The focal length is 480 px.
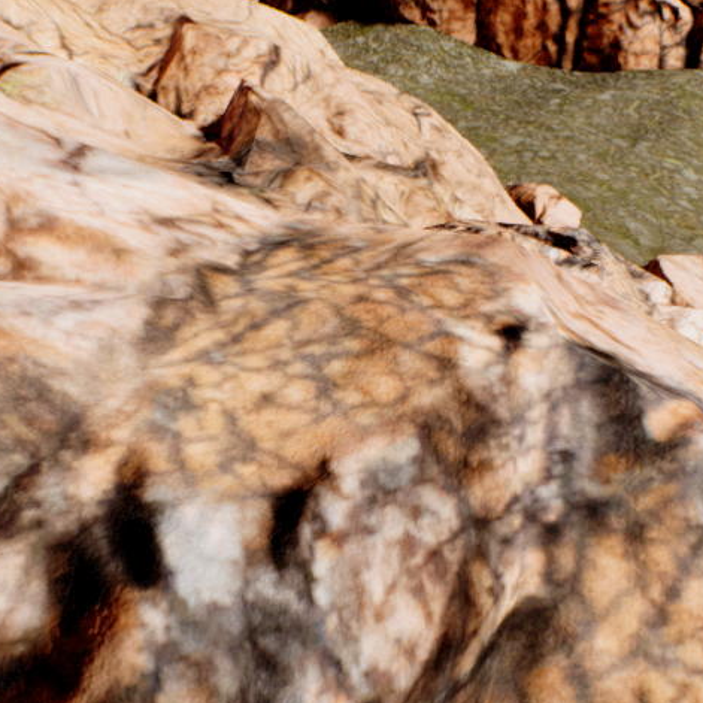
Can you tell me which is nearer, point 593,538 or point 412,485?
point 412,485

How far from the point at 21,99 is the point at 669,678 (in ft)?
46.4

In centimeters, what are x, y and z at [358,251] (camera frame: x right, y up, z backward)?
(9, 90, -442)

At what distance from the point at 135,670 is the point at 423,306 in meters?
2.73

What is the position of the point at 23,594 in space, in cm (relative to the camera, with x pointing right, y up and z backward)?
(-155, -117, -233)

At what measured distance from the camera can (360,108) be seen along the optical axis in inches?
628

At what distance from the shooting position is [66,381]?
10.3 feet

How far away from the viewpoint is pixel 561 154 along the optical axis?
23351 millimetres

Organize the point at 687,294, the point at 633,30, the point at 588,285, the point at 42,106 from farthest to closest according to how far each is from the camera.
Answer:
the point at 633,30 > the point at 687,294 > the point at 42,106 > the point at 588,285

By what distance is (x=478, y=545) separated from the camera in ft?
9.86

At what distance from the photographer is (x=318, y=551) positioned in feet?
8.14

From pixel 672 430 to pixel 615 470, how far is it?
0.49 metres

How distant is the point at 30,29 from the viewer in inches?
611

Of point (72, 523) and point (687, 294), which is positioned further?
point (687, 294)

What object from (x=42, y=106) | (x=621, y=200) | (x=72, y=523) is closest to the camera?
(x=72, y=523)

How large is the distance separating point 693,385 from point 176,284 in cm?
435

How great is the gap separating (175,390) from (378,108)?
17193mm

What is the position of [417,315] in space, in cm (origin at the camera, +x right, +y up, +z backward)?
(49, 25, -348)

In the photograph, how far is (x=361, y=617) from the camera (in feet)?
8.04

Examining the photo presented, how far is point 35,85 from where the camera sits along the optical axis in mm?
11200

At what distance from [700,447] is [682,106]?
3490 centimetres

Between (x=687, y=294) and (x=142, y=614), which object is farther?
(x=687, y=294)

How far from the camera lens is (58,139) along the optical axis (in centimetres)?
449
